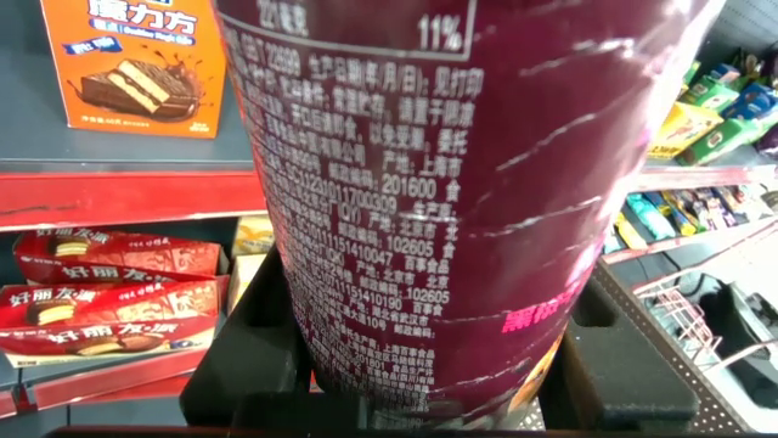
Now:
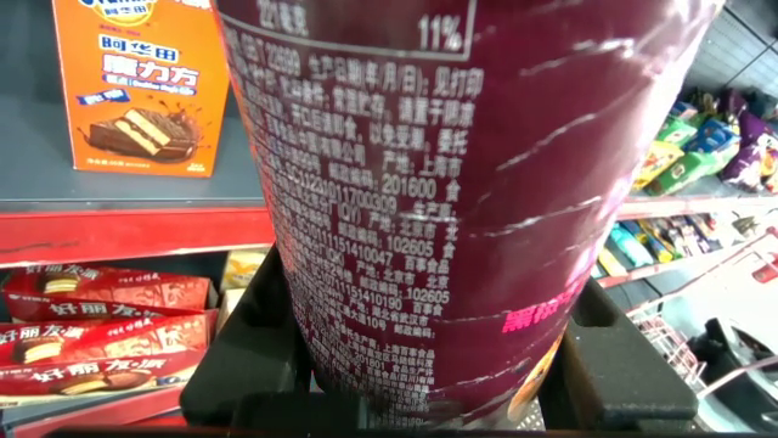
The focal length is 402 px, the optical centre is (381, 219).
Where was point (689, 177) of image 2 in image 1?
[726, 145]
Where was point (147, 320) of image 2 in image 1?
[158, 285]
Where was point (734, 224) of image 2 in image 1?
[763, 197]
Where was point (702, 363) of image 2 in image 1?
[717, 337]
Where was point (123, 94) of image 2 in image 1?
[114, 42]
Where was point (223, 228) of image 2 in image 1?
[230, 193]
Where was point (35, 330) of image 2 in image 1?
[48, 292]
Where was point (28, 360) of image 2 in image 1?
[42, 322]
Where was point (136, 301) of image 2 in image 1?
[147, 265]
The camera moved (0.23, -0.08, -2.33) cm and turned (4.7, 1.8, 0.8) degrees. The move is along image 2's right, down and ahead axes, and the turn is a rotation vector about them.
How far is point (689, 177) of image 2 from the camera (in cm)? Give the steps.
Same point in image 1: (726, 145)
Lens distortion: small
Without the rotation = (726, 145) rotated by (-4.7, -1.8, -0.8) degrees = (700, 176)
Disparity in x = 700 − 689 = 11 px
Pixels from centre = 700 − 381 = 319 px
Depth = (focal length × move right − pixels from centre × move ahead) ÷ disparity = (402 × 0.23 − 319 × (-2.33)) ÷ 11 = (92.46 − (-743.27)) ÷ 11 = 835.73 ÷ 11 = 76.0 cm
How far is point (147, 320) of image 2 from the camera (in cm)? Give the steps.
Same point in image 1: (158, 285)
Lens distortion: small
Without the rotation = (158, 285) rotated by (-4.7, -1.8, -0.8) degrees = (138, 324)
Disparity in x = 138 − 147 = -9 px, too small to triangulate
Depth ≈ 53.5 cm
